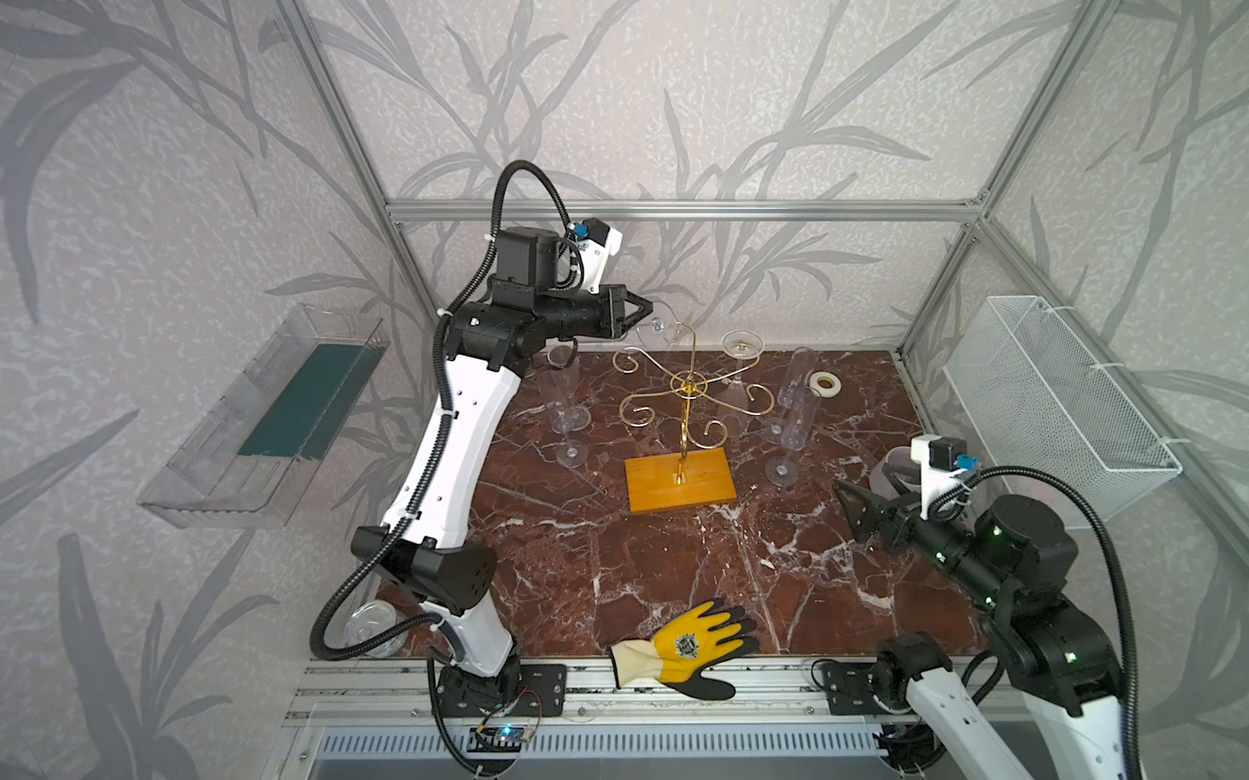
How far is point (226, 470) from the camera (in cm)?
63.4
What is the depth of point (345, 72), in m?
0.79
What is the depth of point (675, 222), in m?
1.01
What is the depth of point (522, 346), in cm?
48.5
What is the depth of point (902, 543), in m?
0.57
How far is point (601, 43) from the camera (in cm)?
77.0
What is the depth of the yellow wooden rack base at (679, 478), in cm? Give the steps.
Edges: (627, 485), (731, 472)
True span ≈ 21.5 cm
Apparent span = √((731 − 627)² + (485 − 472)²) = 105 px
Focal length ≈ 480 px
Depth = focal length × true span / apparent span = 480 × 21.5 / 105 = 98.3 cm
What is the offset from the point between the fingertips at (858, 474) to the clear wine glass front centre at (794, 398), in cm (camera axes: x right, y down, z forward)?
1.6, -9.8, 35.5
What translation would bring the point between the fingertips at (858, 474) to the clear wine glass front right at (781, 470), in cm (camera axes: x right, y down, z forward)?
-1.1, 5.3, 35.5
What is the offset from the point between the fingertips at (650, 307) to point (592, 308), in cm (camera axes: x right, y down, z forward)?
-7.1, 1.7, -8.5
